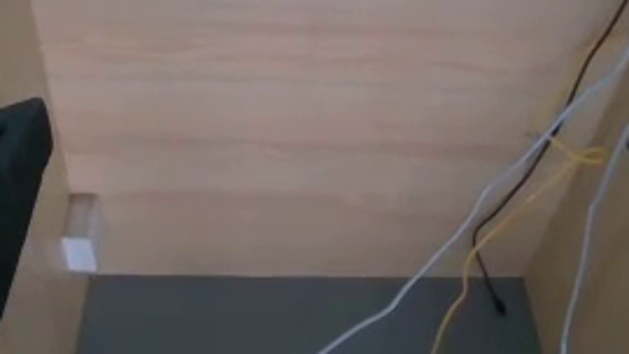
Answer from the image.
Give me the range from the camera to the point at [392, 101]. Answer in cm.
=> roughly 107.9 centimeters
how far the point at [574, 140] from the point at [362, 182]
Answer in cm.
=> roughly 31.4 centimeters
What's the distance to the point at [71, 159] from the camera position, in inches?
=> roughly 44.1 inches
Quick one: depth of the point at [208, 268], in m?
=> roughly 1.349 meters
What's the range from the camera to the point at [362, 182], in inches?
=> roughly 47.4 inches
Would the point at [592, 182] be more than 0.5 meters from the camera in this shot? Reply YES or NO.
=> YES
